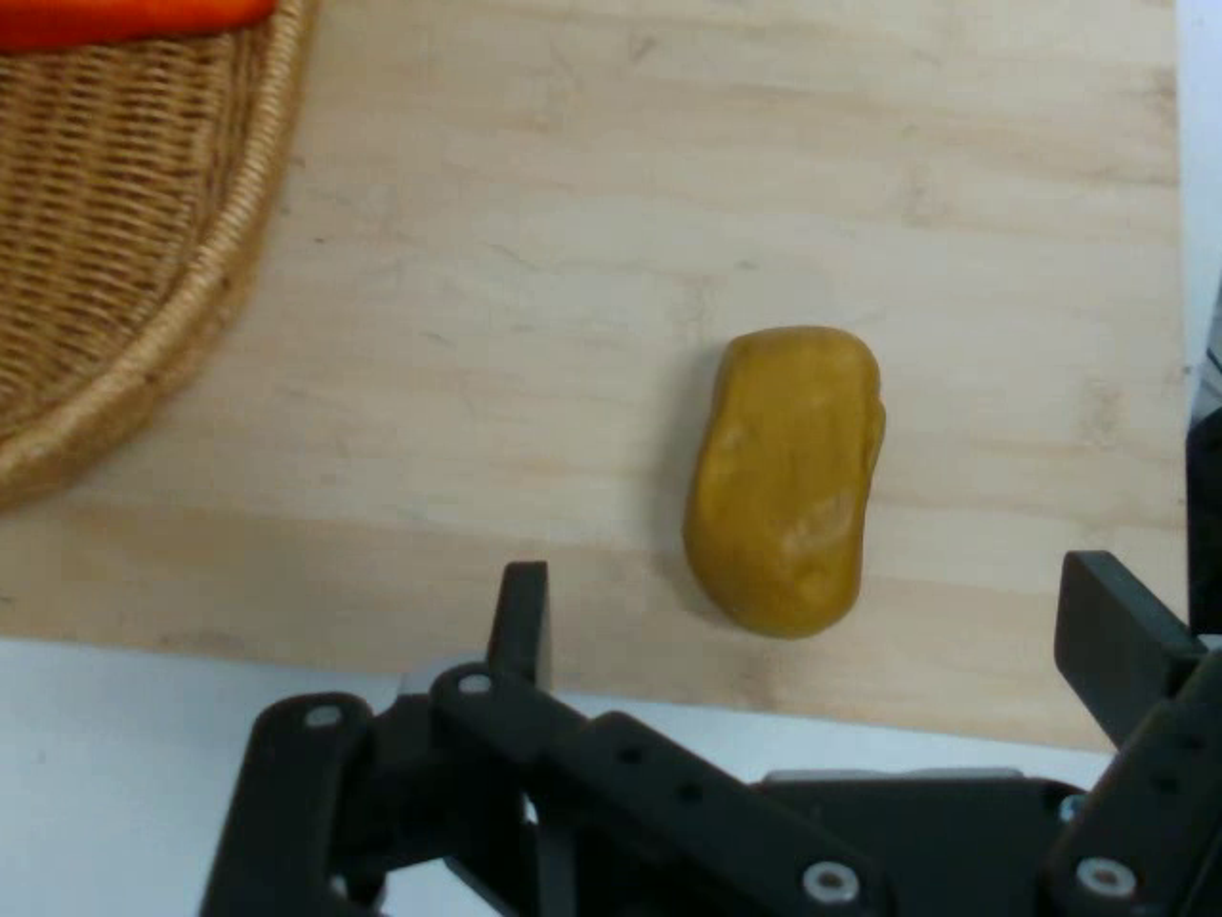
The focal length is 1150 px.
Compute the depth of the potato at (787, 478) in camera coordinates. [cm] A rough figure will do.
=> 33cm
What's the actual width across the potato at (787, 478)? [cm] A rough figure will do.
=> 5cm
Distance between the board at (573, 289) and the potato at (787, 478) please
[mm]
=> 109mm
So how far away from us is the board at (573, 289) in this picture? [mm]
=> 391mm
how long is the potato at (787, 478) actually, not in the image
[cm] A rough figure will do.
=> 9cm
